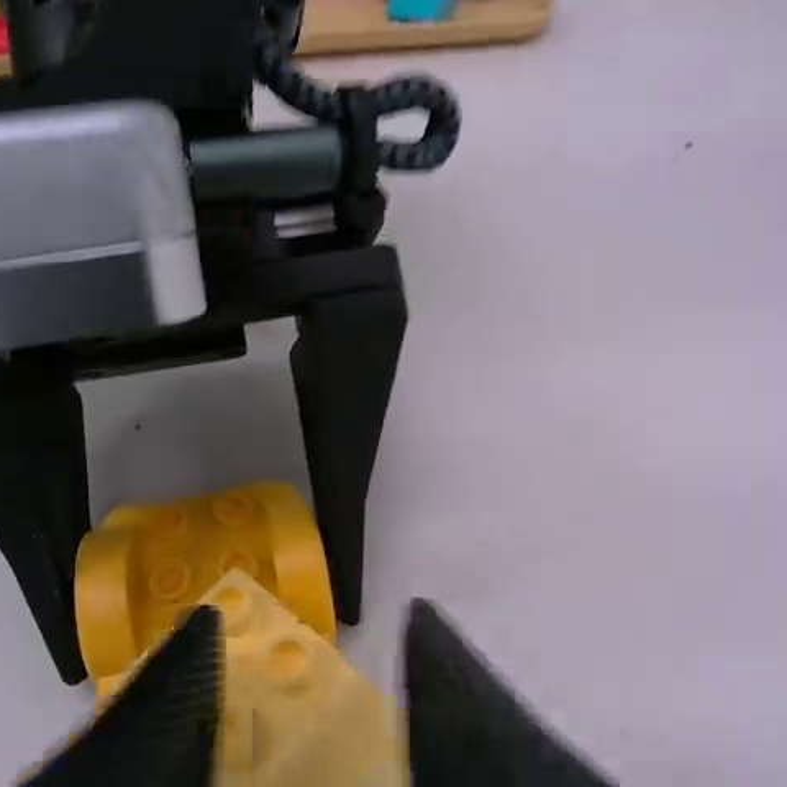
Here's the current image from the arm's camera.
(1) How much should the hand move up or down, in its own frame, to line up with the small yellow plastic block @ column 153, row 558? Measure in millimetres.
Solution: Shift 27 mm down.
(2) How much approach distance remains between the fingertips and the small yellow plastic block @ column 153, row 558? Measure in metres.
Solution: Approximately 0.050 m.
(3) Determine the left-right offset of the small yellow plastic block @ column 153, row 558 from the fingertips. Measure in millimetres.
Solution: 37 mm to the left, more or less.
